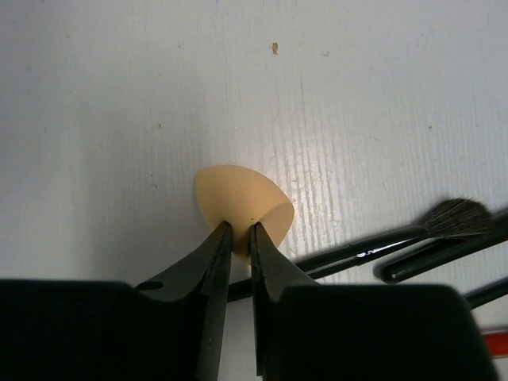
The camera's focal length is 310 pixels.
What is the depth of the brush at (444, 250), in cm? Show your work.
Actual span ≈ 1.2 cm
Edges: (440, 240), (450, 261)
Apparent span = √((450 − 440)² + (261 − 240)²) = 23 px
Depth = focal length × actual span ÷ apparent span = 310 × 1.2 ÷ 23 = 16.2 cm
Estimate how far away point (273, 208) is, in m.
0.153
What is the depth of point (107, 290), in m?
0.033
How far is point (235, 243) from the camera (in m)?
0.145
